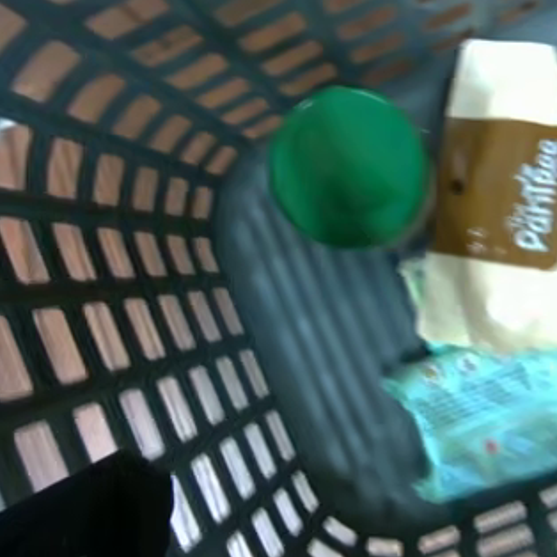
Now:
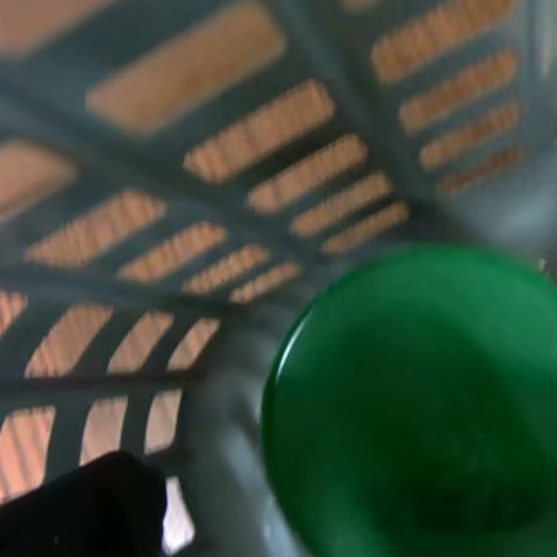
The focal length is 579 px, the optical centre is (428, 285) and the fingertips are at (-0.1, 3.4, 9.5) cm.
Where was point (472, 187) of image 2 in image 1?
[383, 79]
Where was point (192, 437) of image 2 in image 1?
[217, 221]
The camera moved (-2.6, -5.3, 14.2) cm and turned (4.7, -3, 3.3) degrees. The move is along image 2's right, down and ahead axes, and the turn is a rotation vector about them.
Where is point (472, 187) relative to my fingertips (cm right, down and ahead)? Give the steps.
Same point in image 1: (383, 79)
Lens distortion: small
With the camera's turn undone = (383, 79) rotated by (-4.7, 3, -3.3) degrees = (404, 134)
Disparity in x = 404 - 472 = -68 px
Pixels from centre = 404 - 428 = -24 px
Depth = (focal length · move right - pixels from centre · move ahead) / disparity = (579 · (-2.6) - (-24) · 14.2) / (-68) = (-1505.4 - (-340.8)) / (-68) = -1164.6 / (-68) = 17.1 cm
Right of the camera = (x - centre x) · depth / focal length = (472 - 428) · 17.1 / 579 = 1.3 cm
Down from the camera = (y - centre y) · depth / focal length = (187 - 285) · 17.1 / 579 = -2.9 cm
Offset = (right, down, depth) - fingertips = (1.3, -2.9, 17.1) - (-0.1, 3.4, 9.5) = (1.4, -6.3, 7.6) cm
Would closing now pinch that exact spot? no
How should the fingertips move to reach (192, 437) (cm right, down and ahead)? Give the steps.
Same point in image 1: (217, 221)
Lens distortion: small
With the camera's turn undone = (217, 221) rotated by (-4.7, 3, -3.3) degrees = (250, 281)
Disparity in y = 281 - 437 = -156 px
Pixels from centre = 281 - 285 = -4 px
Depth = (focal length · move down - pixels from centre · move ahead) / disparity = (579 · (-5.3) - (-4) · 14.2) / (-156) = (-3068.7 - (-56.8)) / (-156) = -3011.9 / (-156) = 19.3 cm
Right of the camera = (x - centre x) · depth / focal length = (192 - 428) · 19.3 / 579 = -7.9 cm
Down from the camera = (y - centre y) · depth / focal length = (437 - 285) · 19.3 / 579 = 5.1 cm
Offset = (right, down, depth) - fingertips = (-7.9, 5.1, 19.3) - (-0.1, 3.4, 9.5) = (-7.8, 1.7, 9.8) cm
Would closing now pinch that exact spot? no
